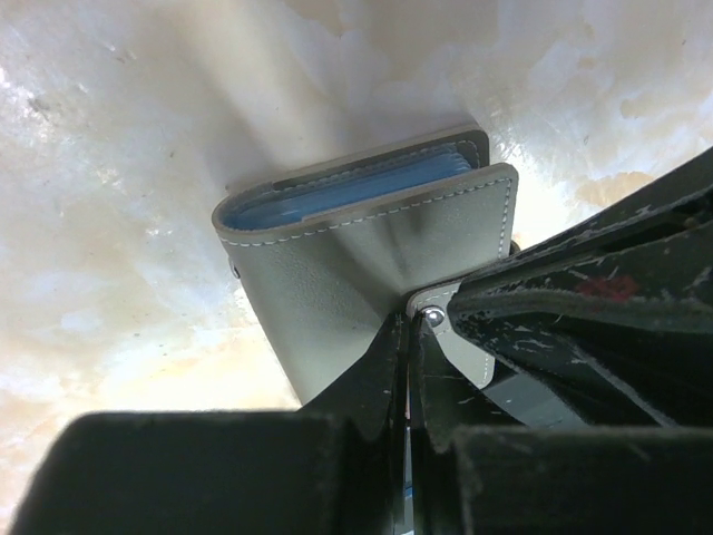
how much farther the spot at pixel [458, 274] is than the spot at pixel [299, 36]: 4 centimetres
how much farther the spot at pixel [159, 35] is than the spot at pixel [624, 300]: 4 centimetres
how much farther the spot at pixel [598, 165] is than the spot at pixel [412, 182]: 2 centimetres
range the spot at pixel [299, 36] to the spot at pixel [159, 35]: 3 centimetres
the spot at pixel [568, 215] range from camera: 16 centimetres
